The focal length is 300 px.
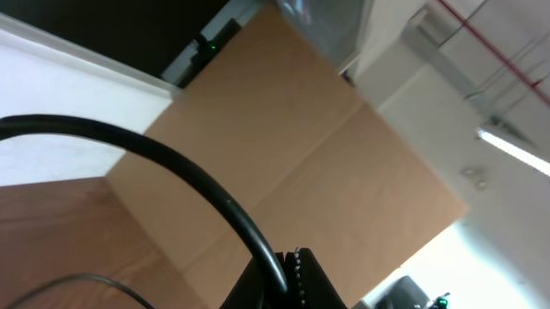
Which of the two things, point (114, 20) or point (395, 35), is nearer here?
point (114, 20)

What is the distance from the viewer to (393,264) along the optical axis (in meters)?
0.816

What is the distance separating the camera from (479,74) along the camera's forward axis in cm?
270.4

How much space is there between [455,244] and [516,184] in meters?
0.886

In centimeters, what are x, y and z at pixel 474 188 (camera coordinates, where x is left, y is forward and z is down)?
(-214.9, 313.6, 36.3)

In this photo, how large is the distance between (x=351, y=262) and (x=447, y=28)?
278.8cm

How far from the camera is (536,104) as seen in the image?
8.500 ft

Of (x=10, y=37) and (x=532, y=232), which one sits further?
(x=532, y=232)

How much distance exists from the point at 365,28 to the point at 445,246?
2.589 m

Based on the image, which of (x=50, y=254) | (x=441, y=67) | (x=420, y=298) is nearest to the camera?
(x=50, y=254)

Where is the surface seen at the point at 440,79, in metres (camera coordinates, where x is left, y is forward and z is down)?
(-1.757, 3.123, -0.797)

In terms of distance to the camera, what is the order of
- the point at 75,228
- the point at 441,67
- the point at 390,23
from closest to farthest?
the point at 75,228
the point at 390,23
the point at 441,67

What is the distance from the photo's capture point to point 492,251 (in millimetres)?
3136

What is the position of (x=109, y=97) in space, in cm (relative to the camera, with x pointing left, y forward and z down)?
(39.2, 71.9, -13.6)

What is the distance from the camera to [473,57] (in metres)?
2.700

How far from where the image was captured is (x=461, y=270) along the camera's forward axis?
3.217 m

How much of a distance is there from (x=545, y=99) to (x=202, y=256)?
314.1cm

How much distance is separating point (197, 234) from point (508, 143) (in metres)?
2.948

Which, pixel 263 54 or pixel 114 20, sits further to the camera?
pixel 263 54

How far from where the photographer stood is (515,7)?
2517 millimetres

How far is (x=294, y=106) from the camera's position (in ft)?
2.821

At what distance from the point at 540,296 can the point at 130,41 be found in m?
4.317

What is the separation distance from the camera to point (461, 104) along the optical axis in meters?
3.092
